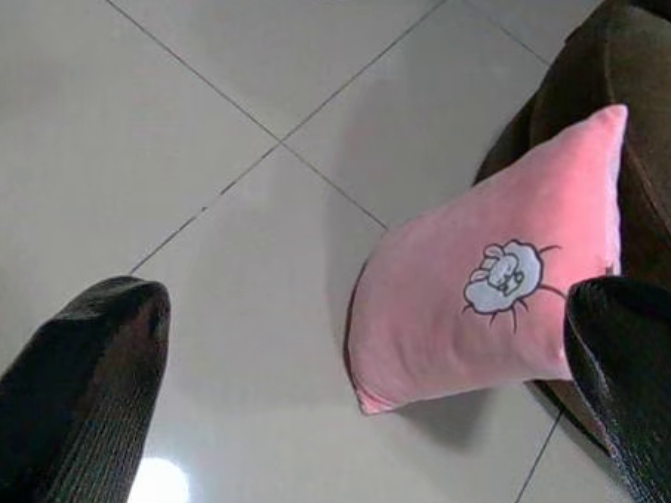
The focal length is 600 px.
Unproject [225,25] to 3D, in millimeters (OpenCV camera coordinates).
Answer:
(-177, -364, 960)

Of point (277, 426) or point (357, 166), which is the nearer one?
point (277, 426)

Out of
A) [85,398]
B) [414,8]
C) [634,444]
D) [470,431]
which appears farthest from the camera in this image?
[414,8]

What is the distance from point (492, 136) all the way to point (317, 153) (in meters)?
0.31

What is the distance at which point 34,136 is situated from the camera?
2.618 ft

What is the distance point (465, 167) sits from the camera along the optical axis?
96.4 cm

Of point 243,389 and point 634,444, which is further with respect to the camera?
point 243,389

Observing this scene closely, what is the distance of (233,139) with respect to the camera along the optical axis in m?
0.87

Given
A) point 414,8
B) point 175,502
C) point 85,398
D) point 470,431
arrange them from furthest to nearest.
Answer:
point 414,8 > point 470,431 > point 175,502 > point 85,398

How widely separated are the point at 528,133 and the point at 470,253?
332 mm

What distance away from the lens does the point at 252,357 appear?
2.419ft

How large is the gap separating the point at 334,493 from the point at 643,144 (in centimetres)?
49.9

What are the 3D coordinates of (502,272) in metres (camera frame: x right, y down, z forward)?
(0.149, 0.019, 0.541)

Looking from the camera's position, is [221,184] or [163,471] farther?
[221,184]

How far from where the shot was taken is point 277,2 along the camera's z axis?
1.02m

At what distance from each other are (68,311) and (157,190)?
29.87 inches

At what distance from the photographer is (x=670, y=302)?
0.272 feet

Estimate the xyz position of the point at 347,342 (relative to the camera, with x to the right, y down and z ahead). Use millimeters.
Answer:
(14, 117, 779)

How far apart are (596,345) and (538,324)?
417mm

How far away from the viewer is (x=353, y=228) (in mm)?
860

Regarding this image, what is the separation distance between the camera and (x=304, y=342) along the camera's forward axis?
0.76 metres

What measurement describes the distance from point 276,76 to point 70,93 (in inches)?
12.04

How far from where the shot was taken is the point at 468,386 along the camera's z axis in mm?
597
